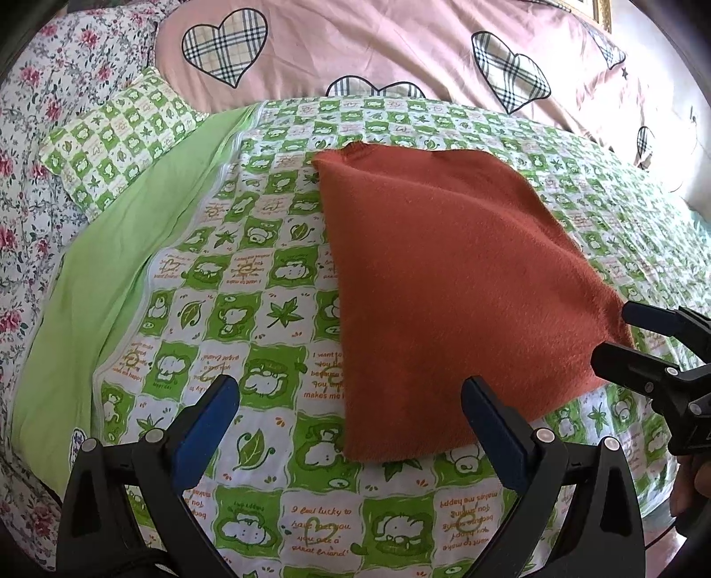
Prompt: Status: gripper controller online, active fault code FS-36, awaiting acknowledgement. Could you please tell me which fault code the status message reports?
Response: Fault code FS-36

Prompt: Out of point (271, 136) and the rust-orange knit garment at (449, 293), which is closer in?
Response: the rust-orange knit garment at (449, 293)

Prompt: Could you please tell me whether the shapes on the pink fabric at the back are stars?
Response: The large shapes on the pink fabric are actually plaid hearts.

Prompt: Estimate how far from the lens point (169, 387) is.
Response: 15.3 cm

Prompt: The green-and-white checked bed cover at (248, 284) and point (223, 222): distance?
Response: 10.5 cm

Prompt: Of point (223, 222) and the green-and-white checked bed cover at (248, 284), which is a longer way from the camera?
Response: point (223, 222)

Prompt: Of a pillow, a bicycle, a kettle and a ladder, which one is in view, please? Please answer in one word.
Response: Pillow

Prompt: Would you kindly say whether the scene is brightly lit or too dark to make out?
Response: The scene is brightly lit and easy to make out.

